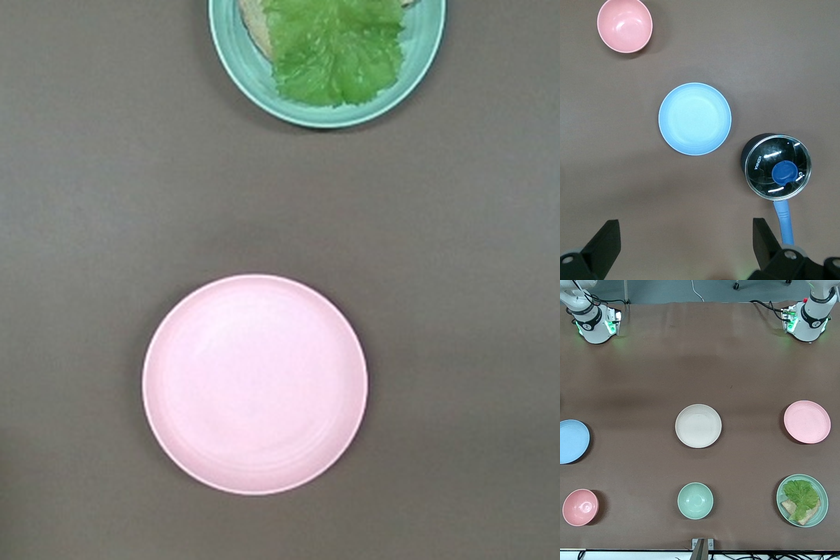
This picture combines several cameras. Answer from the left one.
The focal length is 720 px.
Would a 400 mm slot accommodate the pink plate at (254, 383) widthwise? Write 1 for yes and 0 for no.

1

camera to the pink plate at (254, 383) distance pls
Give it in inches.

The pink plate at (254, 383) lies at roughly 25.9 in from the camera.

